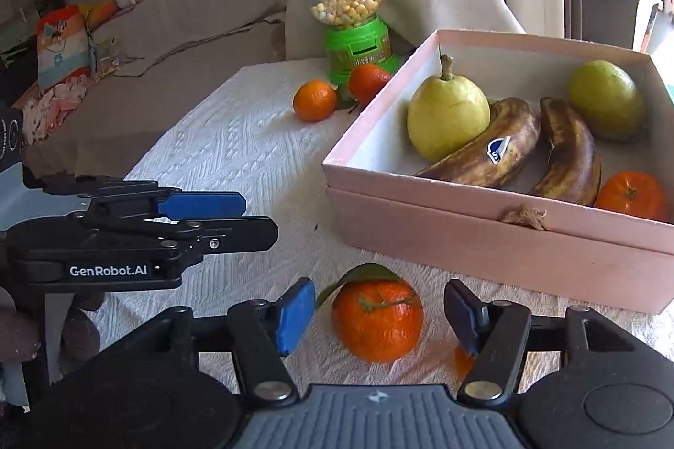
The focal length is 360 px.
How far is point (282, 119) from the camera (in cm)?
37.0
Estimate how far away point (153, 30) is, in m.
1.247
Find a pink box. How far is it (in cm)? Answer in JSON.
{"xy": [518, 232], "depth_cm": 15.5}
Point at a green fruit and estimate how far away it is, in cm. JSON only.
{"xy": [606, 98], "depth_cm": 21.7}
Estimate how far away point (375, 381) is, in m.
0.164
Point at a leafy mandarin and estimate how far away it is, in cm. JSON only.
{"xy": [377, 319], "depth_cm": 13.1}
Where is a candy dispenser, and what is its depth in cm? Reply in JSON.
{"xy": [355, 22], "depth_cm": 35.2}
